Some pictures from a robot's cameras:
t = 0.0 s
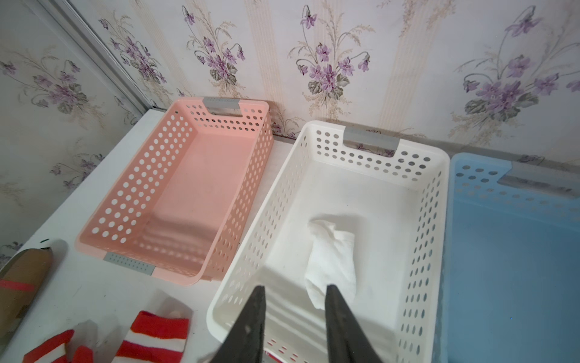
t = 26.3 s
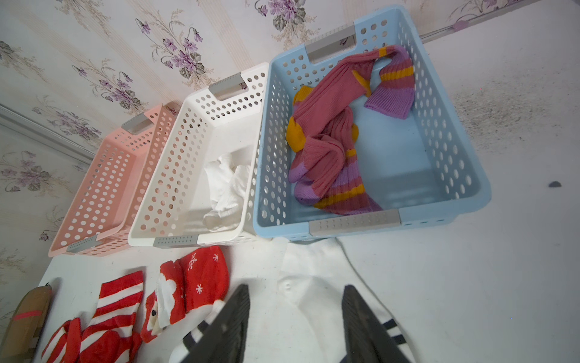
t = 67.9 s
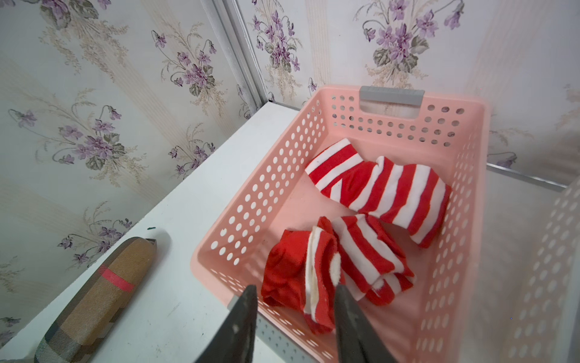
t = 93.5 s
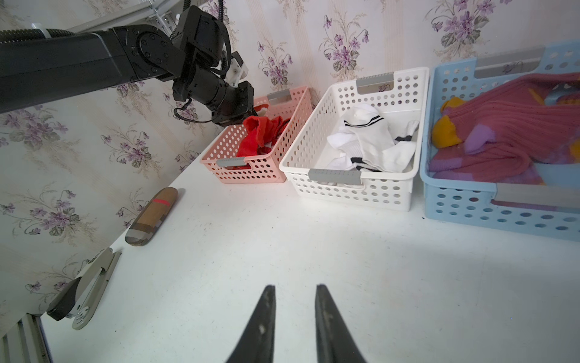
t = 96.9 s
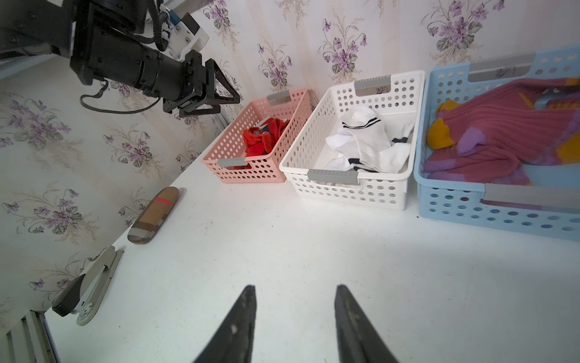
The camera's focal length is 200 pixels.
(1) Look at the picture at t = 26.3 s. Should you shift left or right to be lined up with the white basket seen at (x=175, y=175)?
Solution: left
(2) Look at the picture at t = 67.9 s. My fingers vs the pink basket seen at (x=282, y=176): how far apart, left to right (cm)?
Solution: left by 1.5
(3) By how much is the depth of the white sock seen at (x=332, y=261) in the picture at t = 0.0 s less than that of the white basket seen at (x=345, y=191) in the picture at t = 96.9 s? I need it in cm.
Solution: 6.5
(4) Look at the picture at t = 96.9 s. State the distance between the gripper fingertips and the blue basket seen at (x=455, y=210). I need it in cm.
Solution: 26.3
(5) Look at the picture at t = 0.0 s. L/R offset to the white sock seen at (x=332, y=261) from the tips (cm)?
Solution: right by 5.2
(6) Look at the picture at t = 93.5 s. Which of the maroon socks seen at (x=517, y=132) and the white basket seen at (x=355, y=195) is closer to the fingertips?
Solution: white basket
